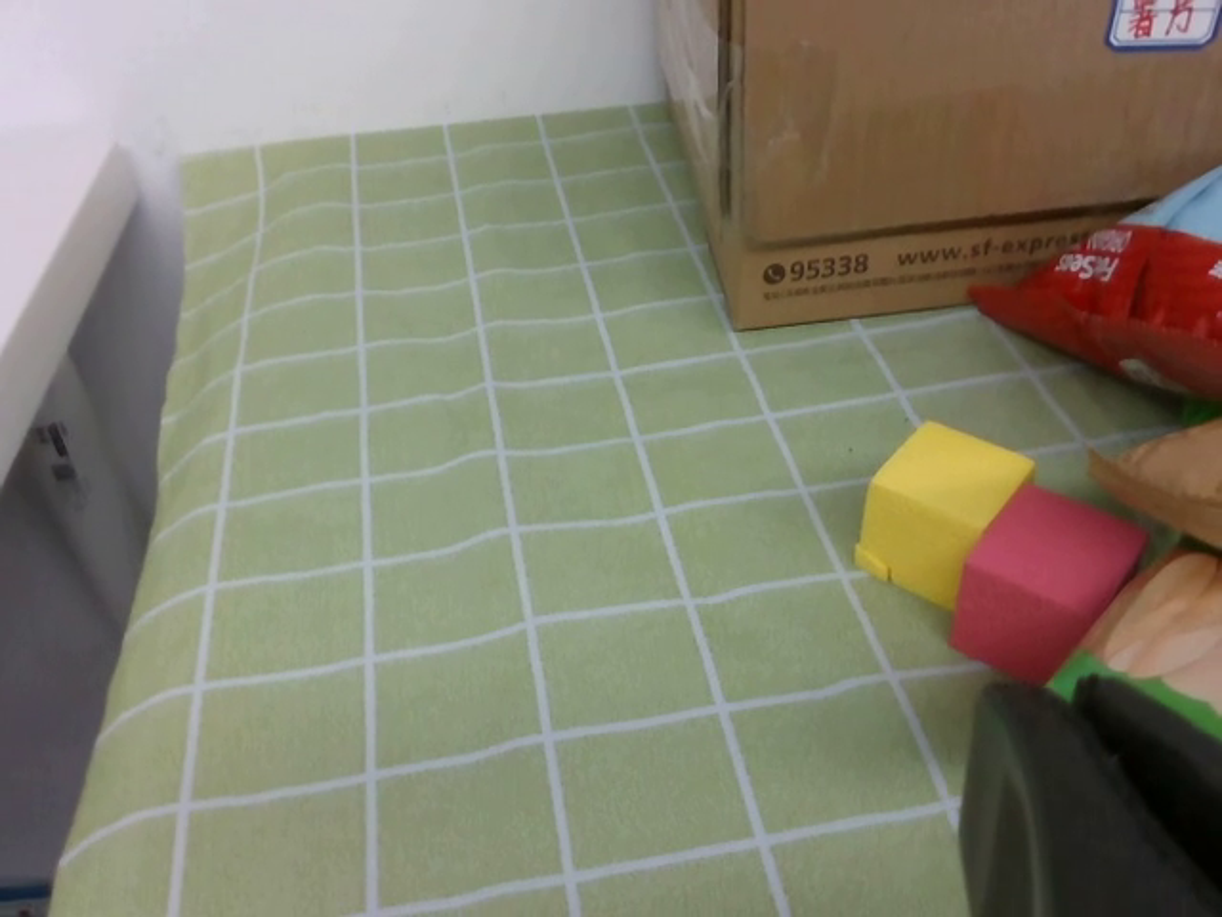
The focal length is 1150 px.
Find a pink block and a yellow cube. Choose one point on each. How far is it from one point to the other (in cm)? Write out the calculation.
Pink block: pixel (1054, 558), depth ≈ 30.7 cm
Yellow cube: pixel (948, 482), depth ≈ 33.3 cm
Gap across the image ≈ 2.9 cm
Depth gap = 33.3 - 30.7 = 2.6 cm
Straight-line distance = √(gap across the image² + depth gap²) = √(2.9² + 2.6²) = 3.9 cm
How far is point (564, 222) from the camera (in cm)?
53.9
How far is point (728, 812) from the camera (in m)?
0.298
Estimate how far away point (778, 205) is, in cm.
41.6
